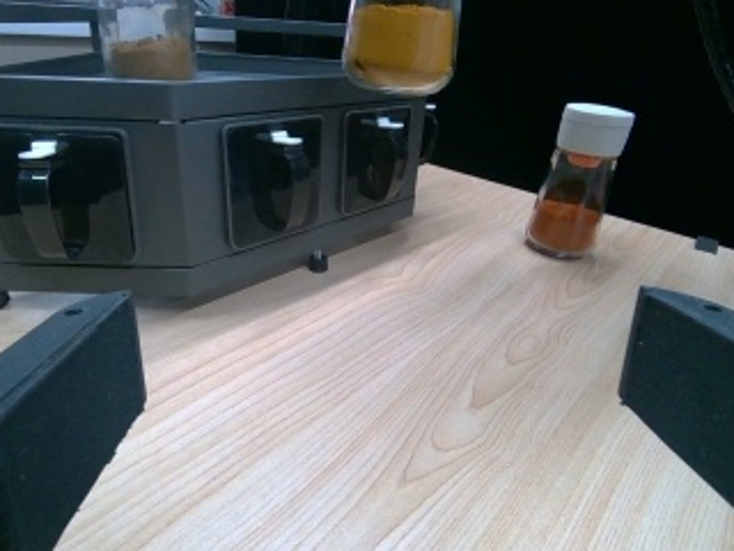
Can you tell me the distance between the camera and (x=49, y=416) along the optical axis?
0.206ft

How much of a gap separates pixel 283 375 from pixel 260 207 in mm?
126

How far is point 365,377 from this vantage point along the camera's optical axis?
316 mm

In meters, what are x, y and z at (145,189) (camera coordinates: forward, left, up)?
(0.307, 0.141, 0.055)

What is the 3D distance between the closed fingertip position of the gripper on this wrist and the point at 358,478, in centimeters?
15.6

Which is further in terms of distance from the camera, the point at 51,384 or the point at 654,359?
the point at 654,359

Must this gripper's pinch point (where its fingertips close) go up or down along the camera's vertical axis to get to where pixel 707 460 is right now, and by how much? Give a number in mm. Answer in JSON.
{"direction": "down", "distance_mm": 24}

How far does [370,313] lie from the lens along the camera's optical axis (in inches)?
15.50

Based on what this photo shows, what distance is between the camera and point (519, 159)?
124.8 centimetres

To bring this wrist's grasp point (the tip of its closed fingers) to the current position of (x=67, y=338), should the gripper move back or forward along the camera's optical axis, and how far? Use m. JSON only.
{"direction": "back", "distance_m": 0.044}

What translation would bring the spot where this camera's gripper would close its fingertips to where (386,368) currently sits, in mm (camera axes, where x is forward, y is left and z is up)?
(214, -11, -53)

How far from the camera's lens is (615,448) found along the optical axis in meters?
0.289

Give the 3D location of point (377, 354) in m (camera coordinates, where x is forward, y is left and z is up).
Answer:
(0.341, -0.006, -0.054)

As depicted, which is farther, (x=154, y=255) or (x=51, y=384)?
(x=154, y=255)

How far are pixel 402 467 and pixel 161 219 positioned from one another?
0.211 meters

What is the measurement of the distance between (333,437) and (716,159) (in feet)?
3.314

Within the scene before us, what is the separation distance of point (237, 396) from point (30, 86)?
8.53 inches

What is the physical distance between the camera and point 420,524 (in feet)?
0.729

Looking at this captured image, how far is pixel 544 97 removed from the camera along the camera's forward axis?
3.823 feet

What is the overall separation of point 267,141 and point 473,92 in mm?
1083

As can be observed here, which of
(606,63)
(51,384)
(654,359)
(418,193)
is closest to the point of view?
(51,384)

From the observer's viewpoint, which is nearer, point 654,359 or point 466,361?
point 654,359

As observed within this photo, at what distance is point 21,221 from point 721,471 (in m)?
0.359

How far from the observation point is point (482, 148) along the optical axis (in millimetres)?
1317

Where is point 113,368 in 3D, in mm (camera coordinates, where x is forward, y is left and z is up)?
(81, 43, -16)

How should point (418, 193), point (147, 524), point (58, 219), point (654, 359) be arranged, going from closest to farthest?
1. point (654, 359)
2. point (147, 524)
3. point (58, 219)
4. point (418, 193)

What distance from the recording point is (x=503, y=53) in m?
1.215
